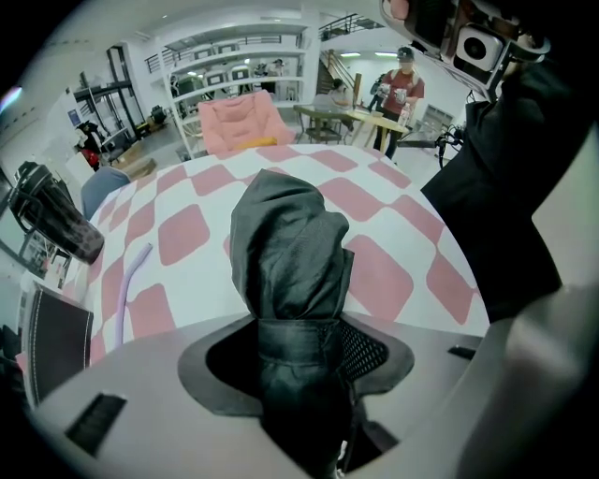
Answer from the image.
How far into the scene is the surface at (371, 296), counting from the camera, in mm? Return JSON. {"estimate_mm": 117}
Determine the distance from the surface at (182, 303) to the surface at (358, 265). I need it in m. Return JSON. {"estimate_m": 0.176}
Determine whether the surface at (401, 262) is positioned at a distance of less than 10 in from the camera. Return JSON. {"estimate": true}
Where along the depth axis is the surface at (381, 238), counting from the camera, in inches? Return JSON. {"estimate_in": 6.0}
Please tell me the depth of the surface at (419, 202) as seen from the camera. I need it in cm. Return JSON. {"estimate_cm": 19.1}
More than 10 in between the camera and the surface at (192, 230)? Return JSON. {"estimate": false}
